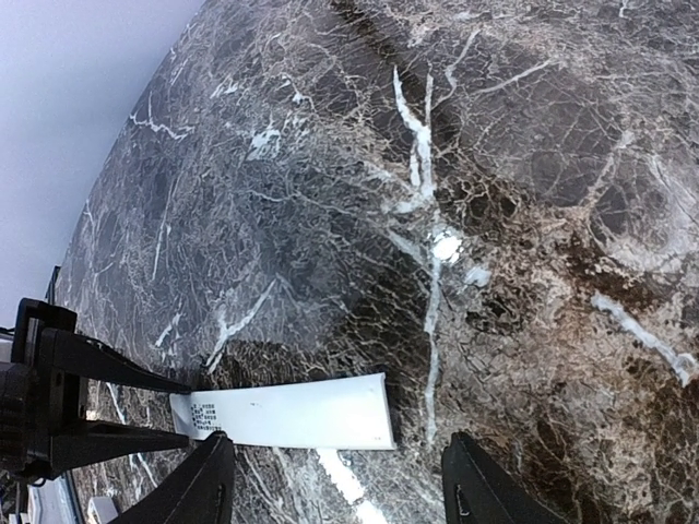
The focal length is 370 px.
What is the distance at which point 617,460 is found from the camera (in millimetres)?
79

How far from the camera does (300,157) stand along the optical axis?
7.69 inches

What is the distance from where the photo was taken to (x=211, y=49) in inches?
13.39

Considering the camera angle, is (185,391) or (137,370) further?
(185,391)

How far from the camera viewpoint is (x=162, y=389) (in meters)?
0.181

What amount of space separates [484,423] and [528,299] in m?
0.043

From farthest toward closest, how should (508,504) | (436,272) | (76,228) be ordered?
1. (76,228)
2. (436,272)
3. (508,504)

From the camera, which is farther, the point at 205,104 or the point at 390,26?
the point at 205,104

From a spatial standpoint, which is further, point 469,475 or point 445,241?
point 445,241

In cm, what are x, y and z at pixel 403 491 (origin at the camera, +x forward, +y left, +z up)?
(11.7, -2.3, -8.3)

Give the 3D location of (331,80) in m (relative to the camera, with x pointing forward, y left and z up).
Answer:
(0.198, 0.004, 0.105)

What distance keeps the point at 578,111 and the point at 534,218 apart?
0.046 meters

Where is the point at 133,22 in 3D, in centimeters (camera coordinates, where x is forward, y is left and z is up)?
(42.1, 30.7, 35.9)

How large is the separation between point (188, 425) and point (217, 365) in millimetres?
47

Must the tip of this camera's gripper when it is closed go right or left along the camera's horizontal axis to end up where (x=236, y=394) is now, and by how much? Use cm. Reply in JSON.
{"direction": "left", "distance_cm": 5.3}

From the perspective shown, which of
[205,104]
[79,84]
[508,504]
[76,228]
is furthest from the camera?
[76,228]

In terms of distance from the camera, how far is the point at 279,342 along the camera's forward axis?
6.76 inches

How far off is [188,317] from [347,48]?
193 millimetres

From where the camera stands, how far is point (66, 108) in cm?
44.1

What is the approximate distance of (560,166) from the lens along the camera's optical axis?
0.367ft

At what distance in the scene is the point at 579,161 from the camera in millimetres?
108

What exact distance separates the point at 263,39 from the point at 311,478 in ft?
1.012

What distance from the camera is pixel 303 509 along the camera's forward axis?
0.140 metres

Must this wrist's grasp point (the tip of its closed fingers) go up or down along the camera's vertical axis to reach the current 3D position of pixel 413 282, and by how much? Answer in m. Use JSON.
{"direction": "up", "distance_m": 0.045}

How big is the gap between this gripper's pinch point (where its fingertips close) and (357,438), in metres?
0.044

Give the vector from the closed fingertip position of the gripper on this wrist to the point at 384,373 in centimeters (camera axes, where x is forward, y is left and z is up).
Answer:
(4.1, -1.7, 1.1)

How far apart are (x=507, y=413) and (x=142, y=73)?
2.017 feet
